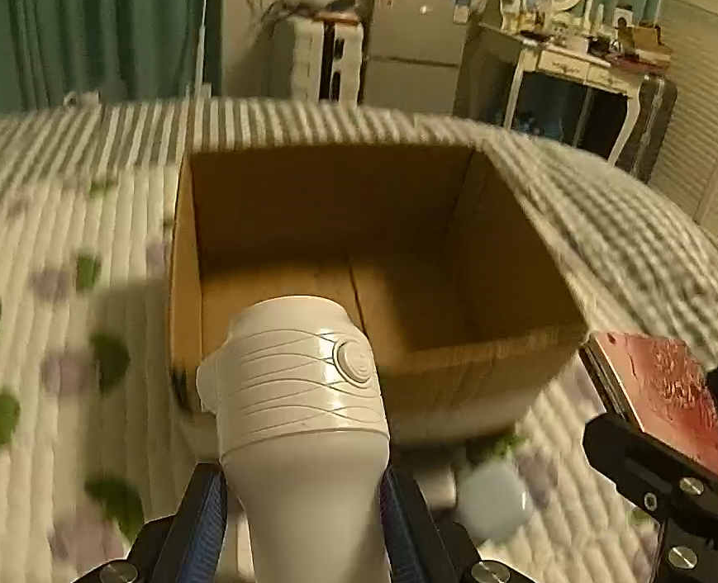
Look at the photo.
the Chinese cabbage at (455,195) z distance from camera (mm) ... Not in this picture
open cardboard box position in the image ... (363,248)
